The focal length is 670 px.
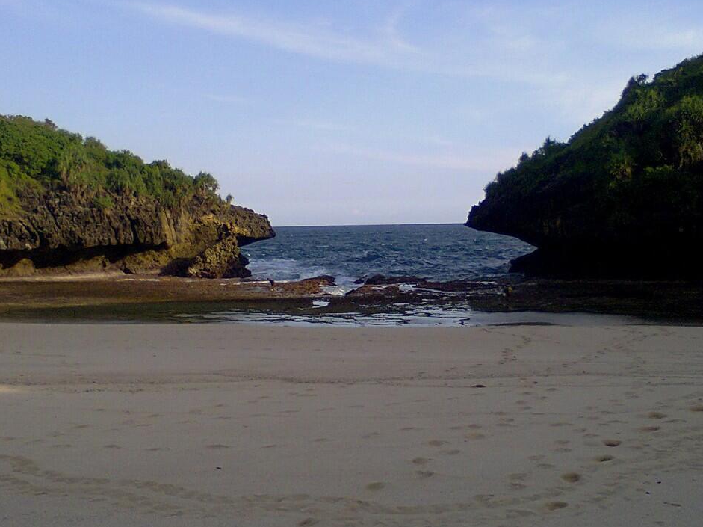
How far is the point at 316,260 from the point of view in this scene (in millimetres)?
44300

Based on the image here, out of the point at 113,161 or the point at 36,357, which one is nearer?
the point at 36,357

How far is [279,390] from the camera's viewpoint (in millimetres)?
7533

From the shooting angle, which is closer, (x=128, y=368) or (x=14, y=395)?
(x=14, y=395)

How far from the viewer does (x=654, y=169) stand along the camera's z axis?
2540 cm

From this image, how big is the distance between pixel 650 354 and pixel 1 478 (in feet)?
29.2

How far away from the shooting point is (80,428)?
583 cm

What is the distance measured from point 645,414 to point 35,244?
2963 centimetres

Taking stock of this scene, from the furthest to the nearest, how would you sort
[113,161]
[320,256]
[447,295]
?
[320,256], [113,161], [447,295]

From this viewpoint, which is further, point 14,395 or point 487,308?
point 487,308

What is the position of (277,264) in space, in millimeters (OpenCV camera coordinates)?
(-4745, 48, 43133)

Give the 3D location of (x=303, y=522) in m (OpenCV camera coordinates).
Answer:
(-0.27, 1.46, 3.79)

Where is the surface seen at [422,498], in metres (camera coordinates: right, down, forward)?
(0.43, 1.44, 4.12)

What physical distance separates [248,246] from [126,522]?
251 ft

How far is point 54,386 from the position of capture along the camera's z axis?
7.95 m

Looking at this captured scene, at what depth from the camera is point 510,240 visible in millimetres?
77593

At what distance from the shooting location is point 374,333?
43.8ft

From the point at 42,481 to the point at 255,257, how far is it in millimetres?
49124

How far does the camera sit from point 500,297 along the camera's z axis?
2162cm

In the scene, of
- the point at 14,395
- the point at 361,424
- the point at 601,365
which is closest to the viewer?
the point at 361,424

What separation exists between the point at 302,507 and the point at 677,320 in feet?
44.5

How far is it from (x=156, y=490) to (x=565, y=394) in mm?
4548

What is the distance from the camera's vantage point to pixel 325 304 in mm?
20912
